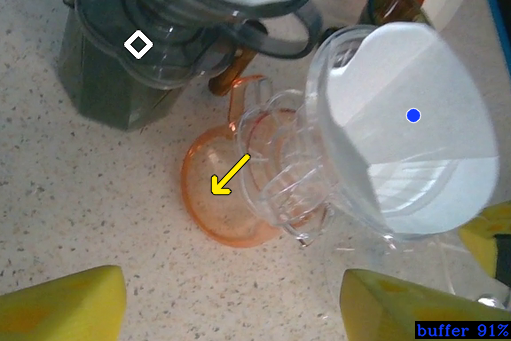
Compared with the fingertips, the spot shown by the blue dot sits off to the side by nine centimetres right.
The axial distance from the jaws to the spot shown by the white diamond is twelve centimetres.
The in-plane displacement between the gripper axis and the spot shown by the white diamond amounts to five centimetres left and four centimetres up.
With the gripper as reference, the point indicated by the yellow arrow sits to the left.
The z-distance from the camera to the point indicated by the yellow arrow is twenty-nine centimetres.
